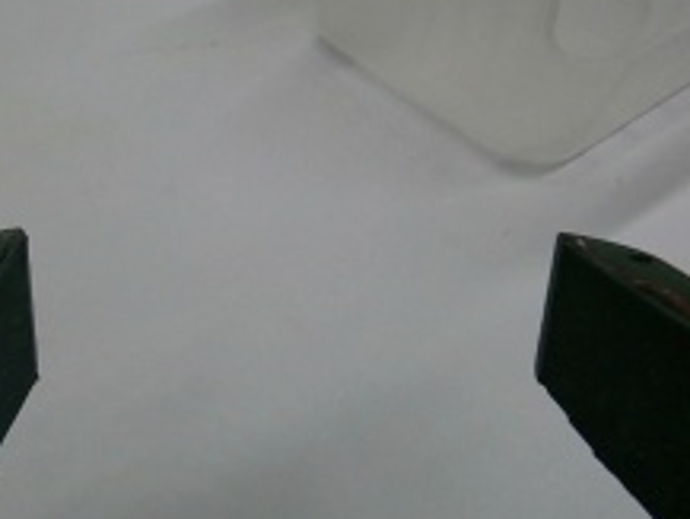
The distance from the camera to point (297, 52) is 12.1 in.
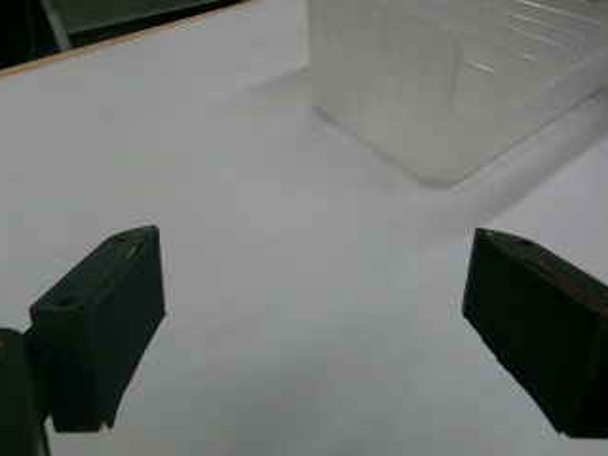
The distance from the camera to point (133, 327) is 3.1 in.
